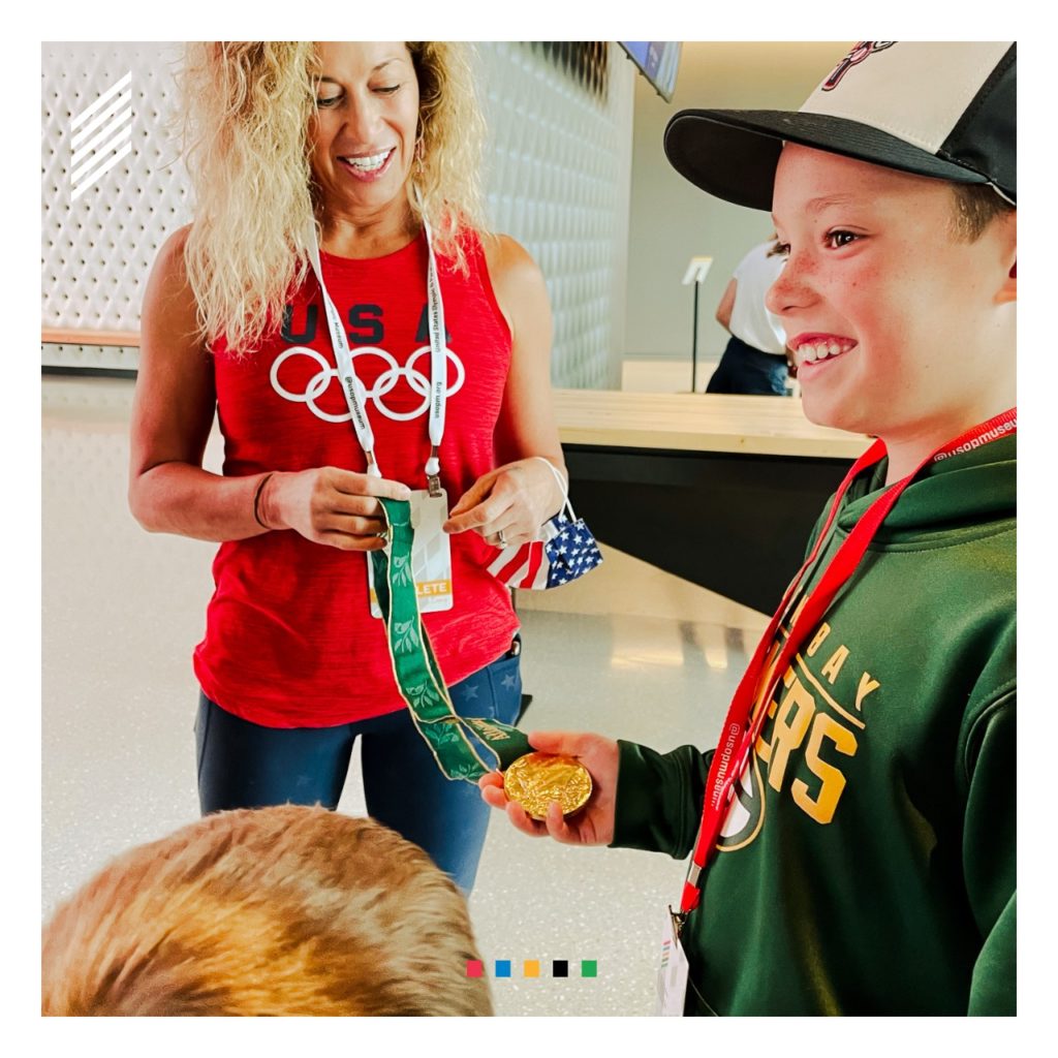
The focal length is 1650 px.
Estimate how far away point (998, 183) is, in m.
1.16
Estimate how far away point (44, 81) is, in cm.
139.9
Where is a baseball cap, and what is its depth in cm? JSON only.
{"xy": [868, 120], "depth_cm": 116.0}
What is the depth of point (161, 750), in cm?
153.8
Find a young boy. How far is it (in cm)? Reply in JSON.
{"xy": [881, 589], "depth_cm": 116.6}
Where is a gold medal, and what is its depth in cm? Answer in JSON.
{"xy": [547, 783], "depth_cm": 134.0}
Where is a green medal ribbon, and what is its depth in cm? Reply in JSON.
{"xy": [426, 666], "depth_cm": 142.8}
